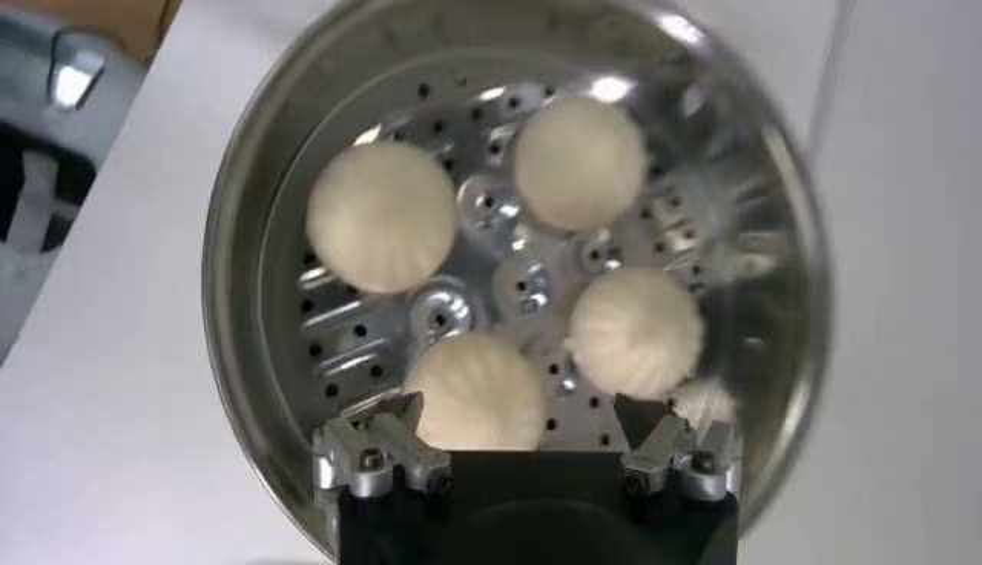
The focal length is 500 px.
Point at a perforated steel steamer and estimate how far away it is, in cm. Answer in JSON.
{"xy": [431, 72], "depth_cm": 28.8}
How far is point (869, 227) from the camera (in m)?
0.483
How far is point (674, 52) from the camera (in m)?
0.266
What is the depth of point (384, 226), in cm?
23.7
